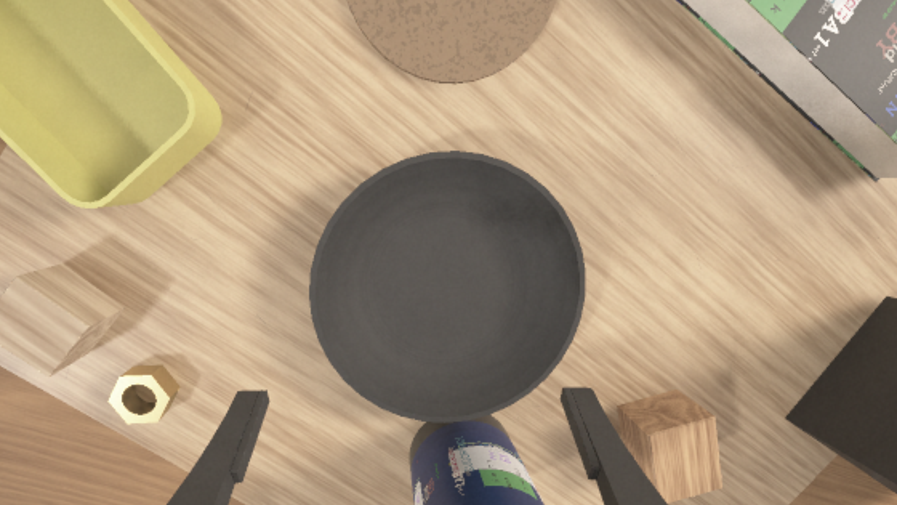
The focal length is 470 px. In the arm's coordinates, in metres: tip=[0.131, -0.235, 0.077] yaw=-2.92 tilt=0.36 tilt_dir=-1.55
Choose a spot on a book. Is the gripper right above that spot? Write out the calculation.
Book: pixel (816, 12)
Going straight down, the gripper lands at: (398, 305)
Error right in the image: about 0.182 m
Error up in the image: about 0.134 m
Image right, in the arm's axes = (cos(yaw), sin(yaw)) = (cos(-2.92), sin(-2.92)) = (-0.976, -0.220)
Image up, in the arm's axes = (-sin(yaw), cos(yaw)) = (0.220, -0.976)
Move = error right * image right + error up * image up = 0.182 * (-0.976, -0.220) + 0.134 * (0.220, -0.976) = (-0.148, -0.171) m
Target = tip + move = (0.131, -0.235) + (-0.148, -0.171) = (-0.017, -0.406) m
Length of the move = sqrt((-0.148)^2 + (-0.171)^2) = 0.226 m
Lined up (within 0.02 m)? 0.226 >= 0.02, so no
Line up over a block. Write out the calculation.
Block: pixel (50, 318)
Going straight down, the gripper lands at: (398, 305)
Error right in the image: about -0.154 m
Error up in the image: about 0.005 m, ignoring height (the point only appears below the landing spot because of the viewpoint)
Image right, in the arm's axes = (cos(yaw), sin(yaw)) = (cos(-2.92), sin(-2.92)) = (-0.976, -0.220)
Image up, in the arm's axes = (-sin(yaw), cos(yaw)) = (0.220, -0.976)
Move = error right * image right + error up * image up = -0.154 * (-0.976, -0.220) + 0.005 * (0.220, -0.976) = (0.151, 0.029) m
Target = tip + move = (0.131, -0.235) + (0.151, 0.029) = (0.282, -0.206) m
Length of the move = sqrt(0.151^2 + 0.029^2) = 0.154 m
Already lined up (within 0.02 m)? 0.154 >= 0.02, so no
